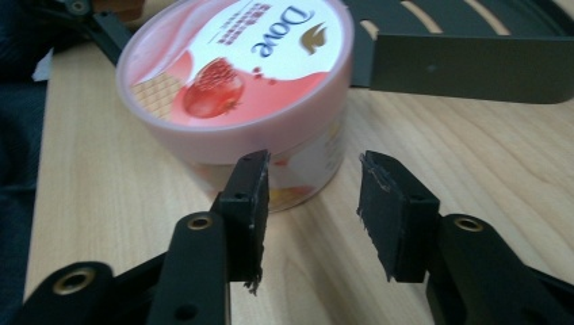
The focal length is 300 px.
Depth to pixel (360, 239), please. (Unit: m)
0.139 m

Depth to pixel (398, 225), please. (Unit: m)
0.074 m

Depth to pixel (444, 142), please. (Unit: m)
0.161 m

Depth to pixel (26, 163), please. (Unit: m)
0.232 m

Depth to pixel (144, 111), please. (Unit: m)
0.104 m

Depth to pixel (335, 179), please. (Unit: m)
0.157 m

